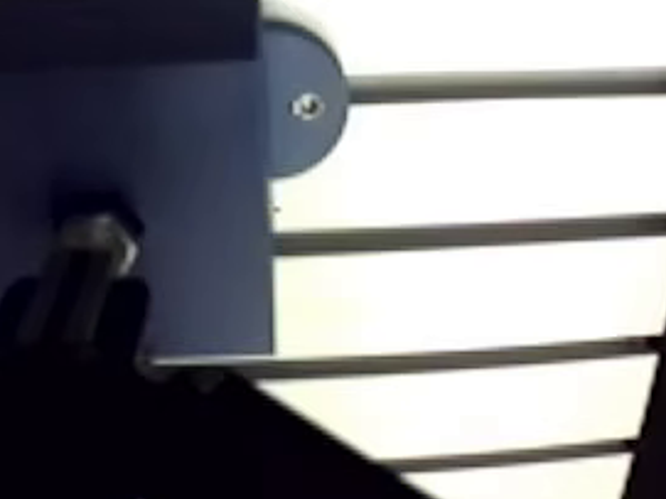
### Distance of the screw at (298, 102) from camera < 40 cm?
Yep.

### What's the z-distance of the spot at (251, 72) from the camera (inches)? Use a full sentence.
The spot at (251, 72) appears at a camera distance of 7.3 in.

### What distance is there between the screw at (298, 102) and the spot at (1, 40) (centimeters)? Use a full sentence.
A string stretched from the screw at (298, 102) to the spot at (1, 40) would measure 8.4 cm.

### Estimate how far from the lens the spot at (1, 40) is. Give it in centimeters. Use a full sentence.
The range from the camera to the spot at (1, 40) is 19.9 cm.

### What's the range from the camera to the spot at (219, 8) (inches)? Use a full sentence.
The z-distance from the camera to the spot at (219, 8) is 8.3 in.

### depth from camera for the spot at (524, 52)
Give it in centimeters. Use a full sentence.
The camera sees the spot at (524, 52) at a depth of 26.0 cm.

